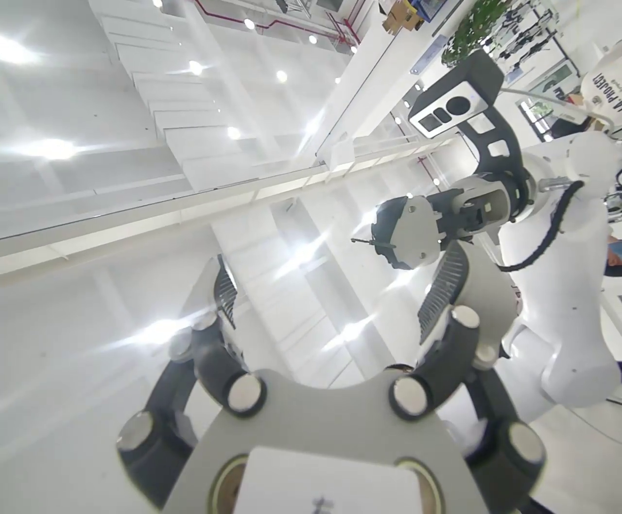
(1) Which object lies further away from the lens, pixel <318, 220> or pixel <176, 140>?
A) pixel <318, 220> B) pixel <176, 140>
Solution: A
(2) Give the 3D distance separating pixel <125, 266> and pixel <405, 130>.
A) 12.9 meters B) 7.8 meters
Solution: B
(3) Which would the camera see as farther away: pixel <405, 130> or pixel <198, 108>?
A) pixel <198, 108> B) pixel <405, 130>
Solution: B
